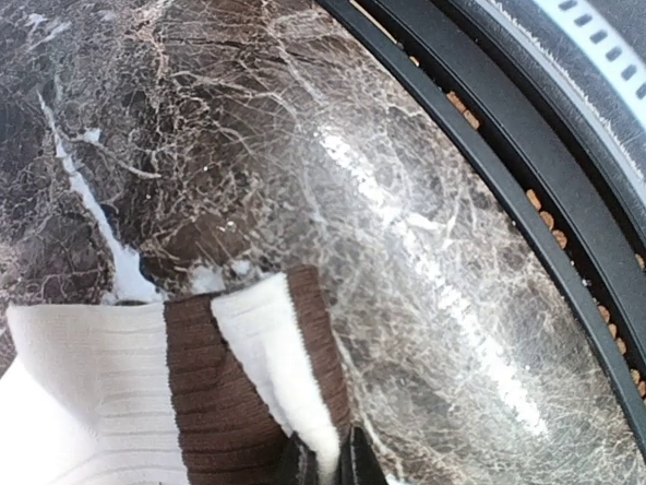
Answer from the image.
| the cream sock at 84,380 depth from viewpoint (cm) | 10 |
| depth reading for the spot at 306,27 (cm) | 13 |
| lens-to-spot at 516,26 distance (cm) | 13 |
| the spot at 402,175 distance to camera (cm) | 12 |
